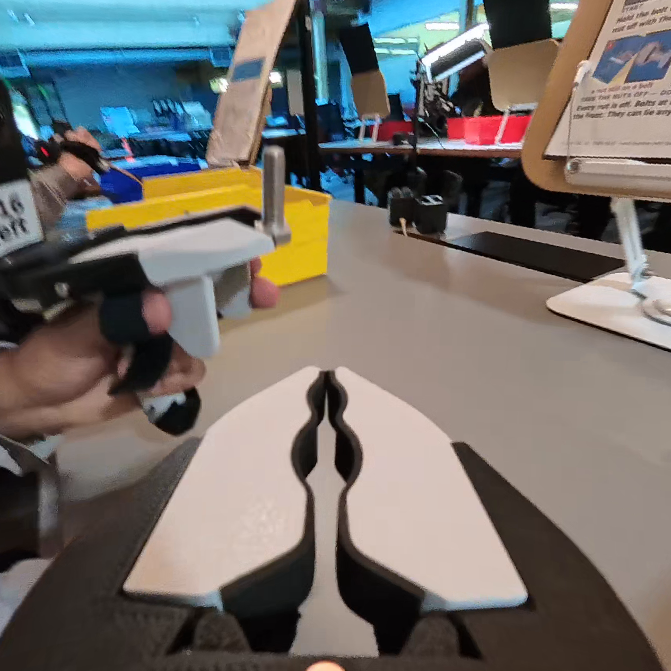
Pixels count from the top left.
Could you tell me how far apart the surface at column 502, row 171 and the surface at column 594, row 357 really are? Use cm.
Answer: 201.8 centimetres or so.
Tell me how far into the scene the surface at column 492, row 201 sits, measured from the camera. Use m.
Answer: Maybe 2.994 metres.
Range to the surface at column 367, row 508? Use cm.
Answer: Approximately 7.6 centimetres.
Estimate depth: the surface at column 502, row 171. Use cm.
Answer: 216.0 centimetres, roughly.
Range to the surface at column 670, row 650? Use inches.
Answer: Roughly 6.4 inches.
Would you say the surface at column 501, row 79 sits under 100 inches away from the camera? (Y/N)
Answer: Y
